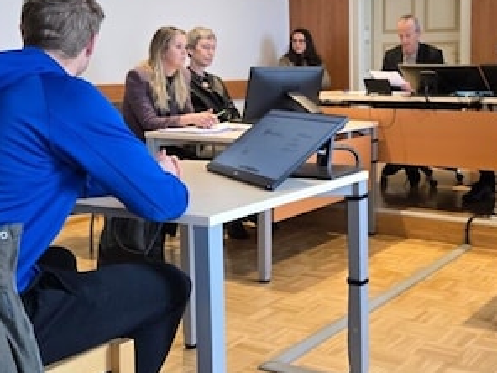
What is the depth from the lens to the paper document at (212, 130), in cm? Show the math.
Edges: (169, 131), (247, 124)
Real size across the line of sight ~ 36.1 cm
Size in the image = sqrt((247 - 169)**2 + (131 - 124)**2) = 78 px
Focal length ~ 770 px
Depth = focal length * real size / size in the image = 770 * 36.1 / 78 = 356.4 cm
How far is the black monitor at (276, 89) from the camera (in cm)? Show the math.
Edges: (246, 91), (320, 91)
Real size across the line of sight ~ 32.4 cm
Size in the image = 320 - 246 = 74 px
Depth = focal length * real size / size in the image = 770 * 32.4 / 74 = 337.1 cm
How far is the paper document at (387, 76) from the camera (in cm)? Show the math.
Edges: (370, 70), (408, 87)
Real size across the line of sight ~ 24.5 cm
Size in the image = sqrt((408 - 370)**2 + (87 - 70)**2) = 42 px
Depth = focal length * real size / size in the image = 770 * 24.5 / 42 = 449.2 cm
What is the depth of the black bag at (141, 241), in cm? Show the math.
Edges: (102, 228), (174, 232)
Real size across the line of sight ~ 26.1 cm
Size in the image = sqrt((174 - 102)**2 + (232 - 228)**2) = 72 px
Depth = focal length * real size / size in the image = 770 * 26.1 / 72 = 279.1 cm
